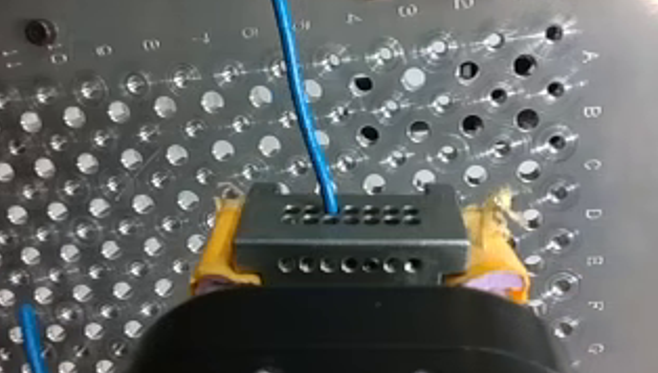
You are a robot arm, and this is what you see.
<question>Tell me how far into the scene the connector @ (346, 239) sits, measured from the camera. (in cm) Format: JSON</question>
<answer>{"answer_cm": 11.0}</answer>
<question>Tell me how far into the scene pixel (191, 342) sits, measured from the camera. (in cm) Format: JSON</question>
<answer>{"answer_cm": 8.0}</answer>
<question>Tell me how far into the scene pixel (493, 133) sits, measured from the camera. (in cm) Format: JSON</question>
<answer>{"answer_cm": 25.4}</answer>
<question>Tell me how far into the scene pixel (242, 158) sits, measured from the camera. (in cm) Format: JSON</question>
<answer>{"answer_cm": 26.3}</answer>
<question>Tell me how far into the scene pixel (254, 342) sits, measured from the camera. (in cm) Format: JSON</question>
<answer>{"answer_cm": 7.9}</answer>
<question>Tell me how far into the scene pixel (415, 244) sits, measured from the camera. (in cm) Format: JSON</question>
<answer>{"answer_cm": 10.8}</answer>
